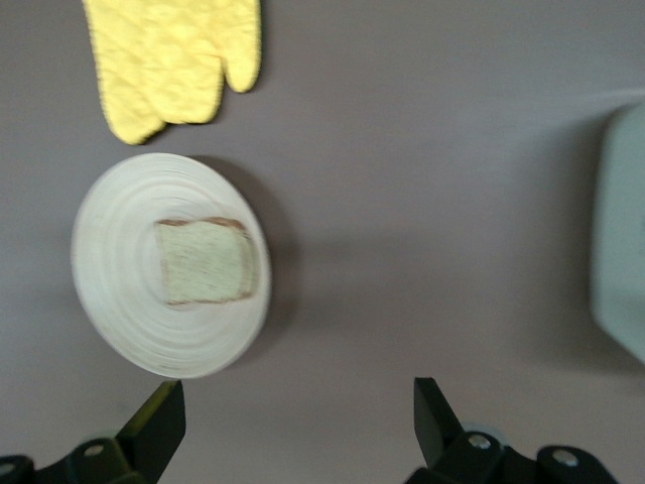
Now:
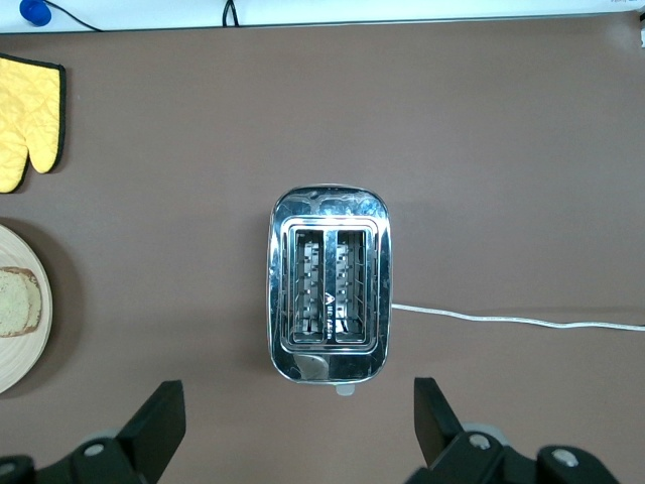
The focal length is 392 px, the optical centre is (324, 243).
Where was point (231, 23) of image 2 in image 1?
out of view
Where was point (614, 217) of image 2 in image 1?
out of view
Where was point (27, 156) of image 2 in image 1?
[223, 71]
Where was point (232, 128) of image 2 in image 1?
out of view
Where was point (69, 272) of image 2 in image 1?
[281, 223]
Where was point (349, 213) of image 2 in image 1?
out of view
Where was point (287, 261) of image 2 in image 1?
out of view
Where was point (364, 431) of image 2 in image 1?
out of view
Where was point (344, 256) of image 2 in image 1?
out of view
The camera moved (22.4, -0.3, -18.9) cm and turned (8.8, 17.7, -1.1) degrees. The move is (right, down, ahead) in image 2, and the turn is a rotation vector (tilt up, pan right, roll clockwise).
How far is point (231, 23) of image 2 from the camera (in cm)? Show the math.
Match in image 1: out of view, so can't triangulate
Depth ≈ 66.5 cm
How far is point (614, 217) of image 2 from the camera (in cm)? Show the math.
Match in image 1: out of view, so can't triangulate
Depth ≈ 67.8 cm
